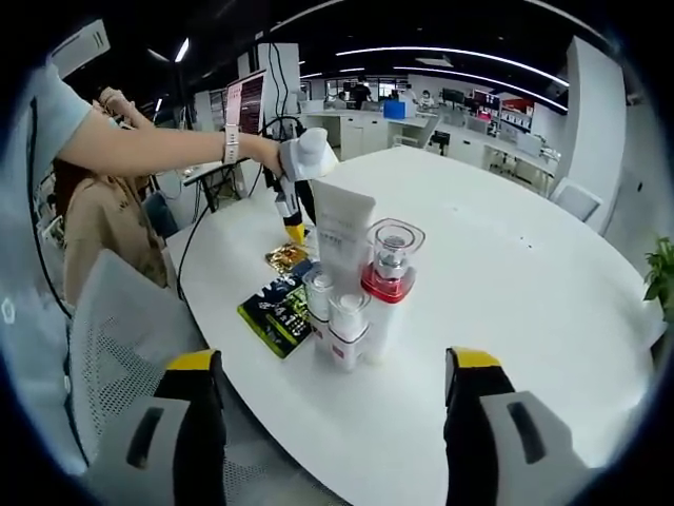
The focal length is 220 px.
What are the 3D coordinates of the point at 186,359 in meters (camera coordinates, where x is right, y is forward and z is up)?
(-0.072, 0.081, -0.052)

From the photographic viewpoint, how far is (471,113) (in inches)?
126.05

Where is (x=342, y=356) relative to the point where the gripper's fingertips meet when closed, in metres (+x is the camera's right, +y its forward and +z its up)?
(-0.003, 0.073, -0.046)

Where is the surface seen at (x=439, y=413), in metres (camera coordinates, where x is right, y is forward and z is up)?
(0.115, 0.176, -0.175)

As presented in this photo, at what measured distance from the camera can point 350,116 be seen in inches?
100.79

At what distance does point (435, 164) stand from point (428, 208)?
446mm

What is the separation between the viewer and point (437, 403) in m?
0.186

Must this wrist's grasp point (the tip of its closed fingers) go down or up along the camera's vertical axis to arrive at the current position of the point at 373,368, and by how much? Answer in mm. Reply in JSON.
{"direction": "down", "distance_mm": 78}

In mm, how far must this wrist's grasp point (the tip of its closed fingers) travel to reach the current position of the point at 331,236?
91

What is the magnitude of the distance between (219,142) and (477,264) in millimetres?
478

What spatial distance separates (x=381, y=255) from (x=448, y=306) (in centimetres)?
20.5

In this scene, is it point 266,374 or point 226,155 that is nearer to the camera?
point 266,374

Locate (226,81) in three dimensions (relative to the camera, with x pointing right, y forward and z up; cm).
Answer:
(-241.2, 341.5, 384.1)

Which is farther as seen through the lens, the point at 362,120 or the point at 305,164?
the point at 362,120

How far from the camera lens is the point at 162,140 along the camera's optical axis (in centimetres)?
19.9

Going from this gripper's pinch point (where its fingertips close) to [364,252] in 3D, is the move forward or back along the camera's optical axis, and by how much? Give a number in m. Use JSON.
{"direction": "forward", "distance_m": 0.046}

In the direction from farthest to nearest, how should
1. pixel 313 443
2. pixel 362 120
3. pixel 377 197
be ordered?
1. pixel 362 120
2. pixel 377 197
3. pixel 313 443

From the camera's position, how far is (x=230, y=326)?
0.278 m

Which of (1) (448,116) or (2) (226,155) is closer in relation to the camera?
(2) (226,155)

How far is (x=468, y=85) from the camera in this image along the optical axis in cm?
325.6

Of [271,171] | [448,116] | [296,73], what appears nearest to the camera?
[271,171]

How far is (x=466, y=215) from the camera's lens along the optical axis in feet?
1.620

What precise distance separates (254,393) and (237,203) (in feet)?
1.684

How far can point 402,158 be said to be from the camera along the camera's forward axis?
2.859 feet

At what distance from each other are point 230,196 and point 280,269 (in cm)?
218.9

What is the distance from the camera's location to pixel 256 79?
1.543 feet

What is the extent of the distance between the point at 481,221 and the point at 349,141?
2742mm
